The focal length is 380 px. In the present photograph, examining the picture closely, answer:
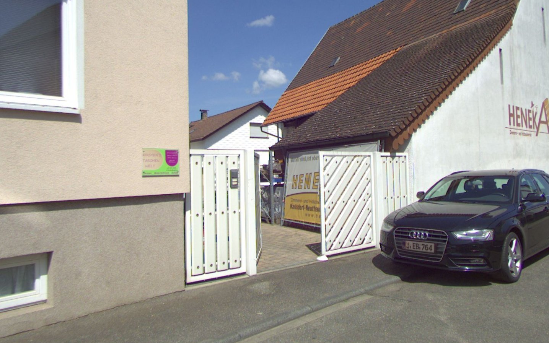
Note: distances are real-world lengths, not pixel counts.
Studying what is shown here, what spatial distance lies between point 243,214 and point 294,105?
9417 mm

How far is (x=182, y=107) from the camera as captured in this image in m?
4.90

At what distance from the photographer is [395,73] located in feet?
38.2

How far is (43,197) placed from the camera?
381 centimetres

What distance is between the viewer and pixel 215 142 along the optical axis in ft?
98.8

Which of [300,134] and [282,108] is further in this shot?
[282,108]

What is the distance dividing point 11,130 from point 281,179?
7.81m

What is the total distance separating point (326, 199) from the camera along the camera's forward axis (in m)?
6.54

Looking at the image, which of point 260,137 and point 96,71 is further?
point 260,137

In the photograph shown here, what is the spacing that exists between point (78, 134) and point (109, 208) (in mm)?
868

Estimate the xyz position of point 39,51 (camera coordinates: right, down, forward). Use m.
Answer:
(-2.62, -1.29, 4.12)

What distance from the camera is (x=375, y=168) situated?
23.9 ft

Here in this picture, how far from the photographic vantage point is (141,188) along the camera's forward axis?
4497 mm

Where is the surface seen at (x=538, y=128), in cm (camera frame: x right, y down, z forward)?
(844, -133, 1236)

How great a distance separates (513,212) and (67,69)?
585 cm

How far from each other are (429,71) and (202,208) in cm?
733

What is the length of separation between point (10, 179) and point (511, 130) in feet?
39.0

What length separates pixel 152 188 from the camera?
4581 mm

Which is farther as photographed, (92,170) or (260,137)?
(260,137)

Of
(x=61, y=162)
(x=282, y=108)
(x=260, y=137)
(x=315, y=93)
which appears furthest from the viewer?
(x=260, y=137)

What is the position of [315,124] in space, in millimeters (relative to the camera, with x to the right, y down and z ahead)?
(1174, -1282, 10848)

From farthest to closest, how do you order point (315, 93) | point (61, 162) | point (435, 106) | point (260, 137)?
1. point (260, 137)
2. point (315, 93)
3. point (435, 106)
4. point (61, 162)

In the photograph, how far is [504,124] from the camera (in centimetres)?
1052
